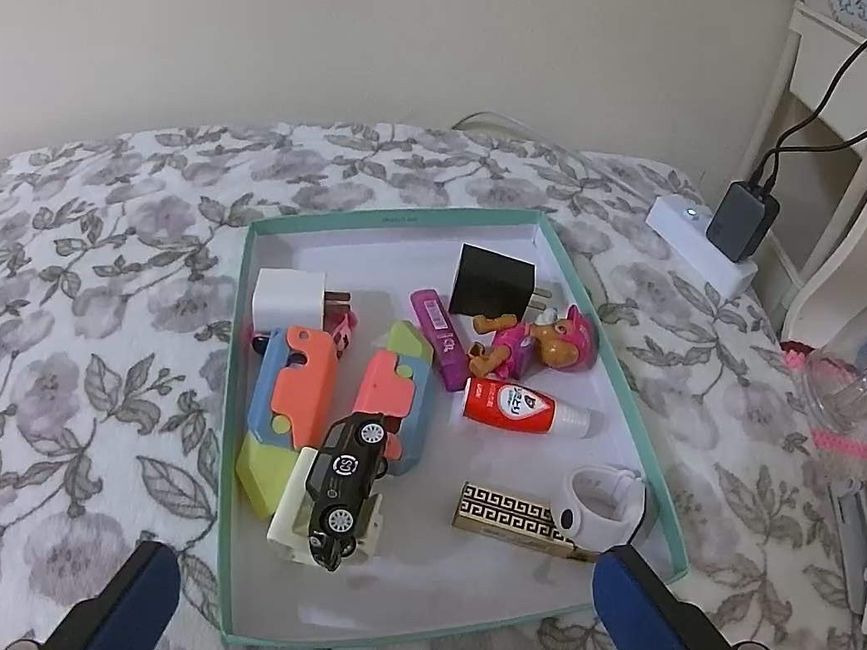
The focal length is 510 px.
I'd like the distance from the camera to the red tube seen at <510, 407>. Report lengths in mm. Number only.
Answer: 280
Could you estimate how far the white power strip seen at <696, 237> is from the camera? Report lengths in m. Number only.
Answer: 0.385
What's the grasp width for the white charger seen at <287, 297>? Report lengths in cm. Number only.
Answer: 4.2
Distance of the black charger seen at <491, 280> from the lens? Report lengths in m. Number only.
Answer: 0.315
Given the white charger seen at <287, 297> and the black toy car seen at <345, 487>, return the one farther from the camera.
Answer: white charger
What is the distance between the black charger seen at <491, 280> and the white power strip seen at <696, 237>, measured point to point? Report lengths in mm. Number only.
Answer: 238
